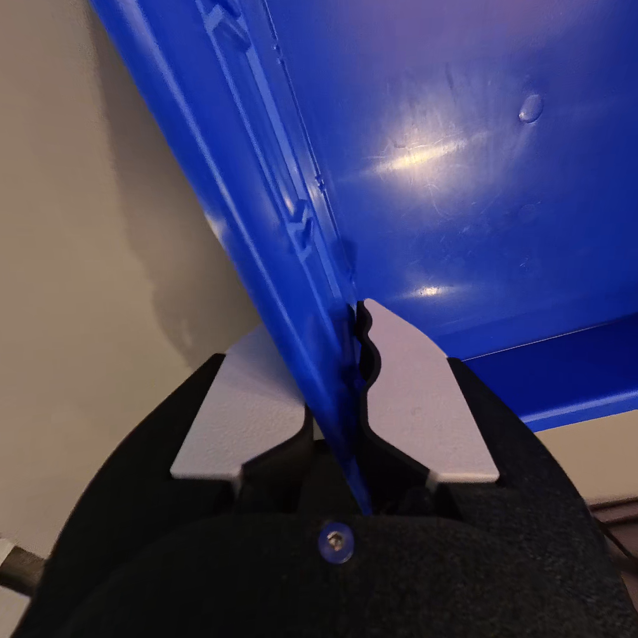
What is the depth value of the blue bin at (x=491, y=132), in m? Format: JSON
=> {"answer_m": 0.133}
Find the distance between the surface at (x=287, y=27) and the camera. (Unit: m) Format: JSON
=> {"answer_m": 0.116}
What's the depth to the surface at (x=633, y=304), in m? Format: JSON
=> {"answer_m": 0.177}
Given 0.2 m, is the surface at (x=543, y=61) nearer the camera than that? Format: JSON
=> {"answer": true}
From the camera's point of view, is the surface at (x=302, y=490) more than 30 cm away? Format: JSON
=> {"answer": false}
